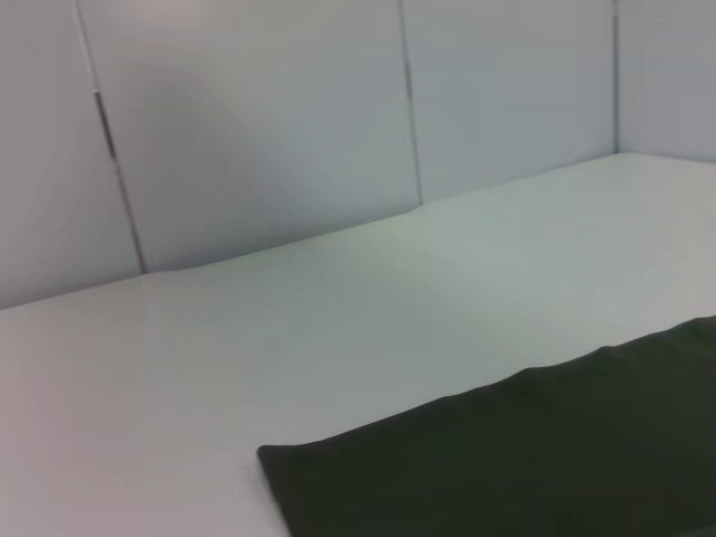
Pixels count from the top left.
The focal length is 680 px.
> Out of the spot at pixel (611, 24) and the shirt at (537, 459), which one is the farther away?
The spot at pixel (611, 24).
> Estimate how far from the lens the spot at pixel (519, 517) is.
About 14.2 inches.
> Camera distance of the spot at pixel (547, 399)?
About 18.2 inches.
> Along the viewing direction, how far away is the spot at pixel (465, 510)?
About 14.6 inches.
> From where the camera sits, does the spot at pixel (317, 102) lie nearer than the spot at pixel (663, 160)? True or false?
True.
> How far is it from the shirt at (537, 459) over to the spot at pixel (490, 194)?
About 24.6 inches.
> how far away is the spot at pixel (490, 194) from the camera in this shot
About 38.6 inches.
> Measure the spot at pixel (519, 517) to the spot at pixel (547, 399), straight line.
About 4.6 inches.
